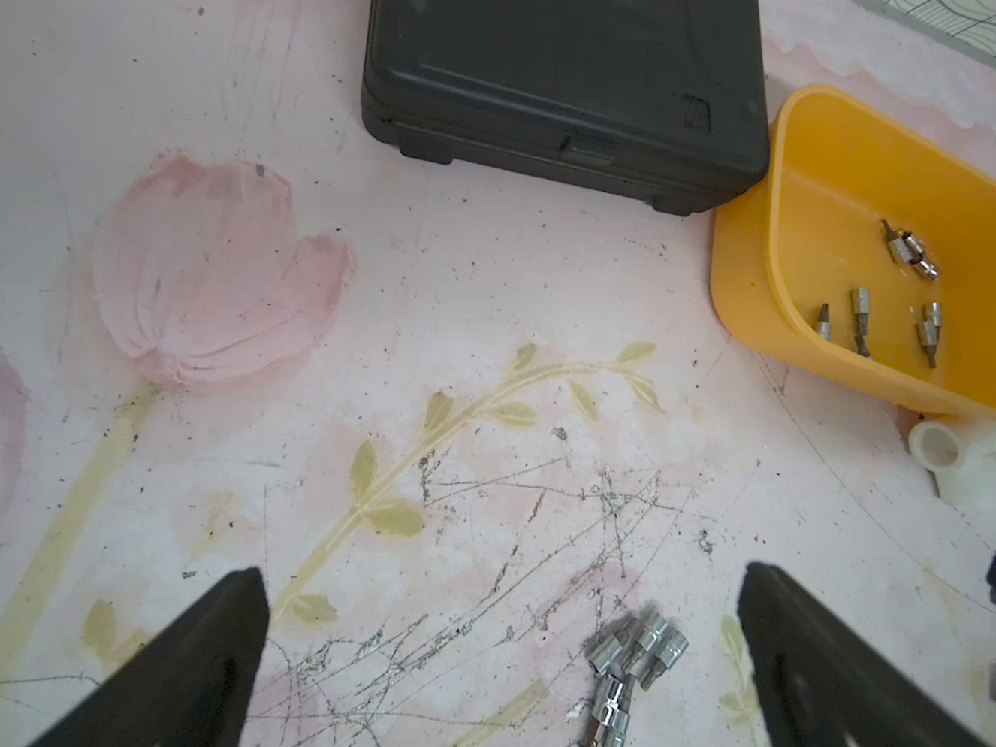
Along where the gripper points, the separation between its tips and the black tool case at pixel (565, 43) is 8.8 inches.
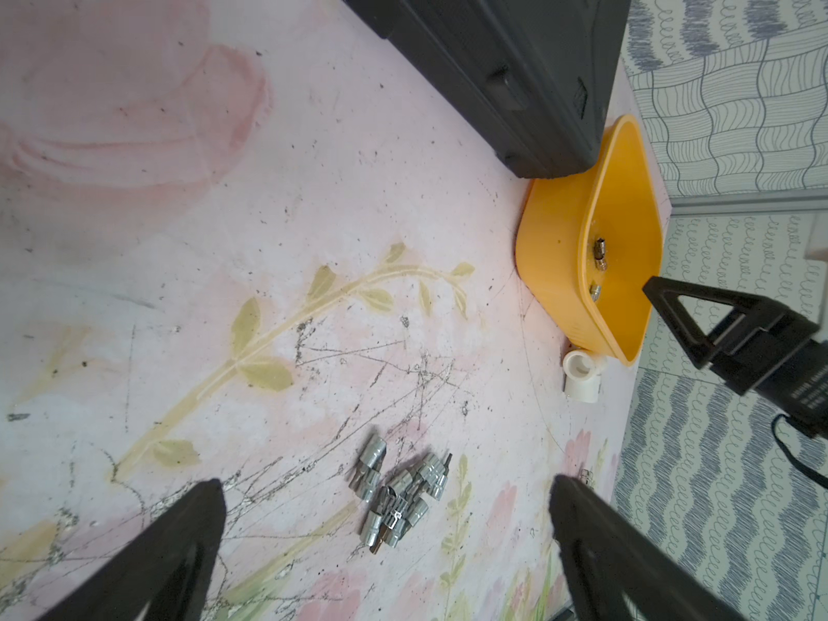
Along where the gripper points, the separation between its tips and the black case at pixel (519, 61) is 6.2 inches.
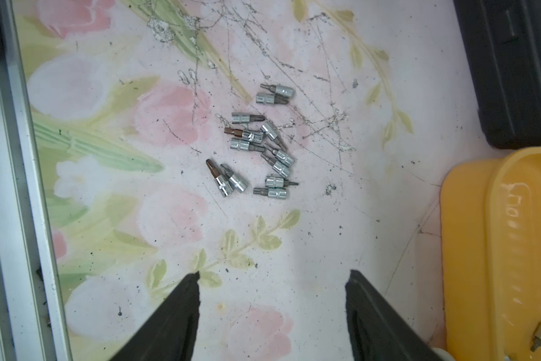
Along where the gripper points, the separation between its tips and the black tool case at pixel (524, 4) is 7.0 inches.
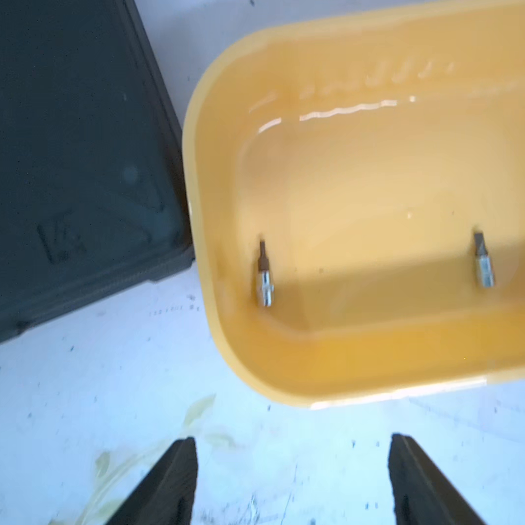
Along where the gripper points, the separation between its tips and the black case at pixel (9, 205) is 3.3 inches.
